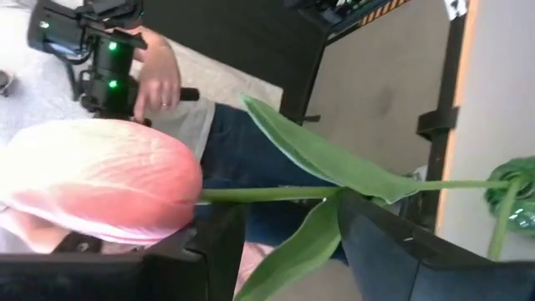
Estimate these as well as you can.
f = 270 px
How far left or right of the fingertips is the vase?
0.168 metres to the right
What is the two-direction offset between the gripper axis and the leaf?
0.001 metres to the left, 0.020 metres down
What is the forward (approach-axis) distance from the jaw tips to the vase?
0.074 metres
